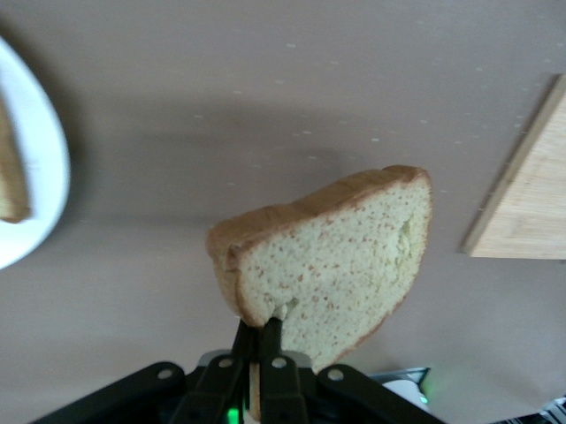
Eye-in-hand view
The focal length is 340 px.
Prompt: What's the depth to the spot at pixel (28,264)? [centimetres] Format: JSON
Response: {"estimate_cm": 31.0}

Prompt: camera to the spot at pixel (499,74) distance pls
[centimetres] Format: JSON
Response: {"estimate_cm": 34.9}

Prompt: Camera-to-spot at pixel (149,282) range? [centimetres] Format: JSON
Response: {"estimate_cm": 35.6}

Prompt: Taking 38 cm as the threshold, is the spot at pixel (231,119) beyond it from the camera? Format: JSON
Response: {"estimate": false}

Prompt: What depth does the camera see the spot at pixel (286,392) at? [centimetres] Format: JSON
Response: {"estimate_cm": 9.8}

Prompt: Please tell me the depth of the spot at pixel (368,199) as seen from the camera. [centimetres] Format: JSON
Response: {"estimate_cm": 16.3}

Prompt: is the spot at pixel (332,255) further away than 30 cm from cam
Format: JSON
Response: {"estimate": false}

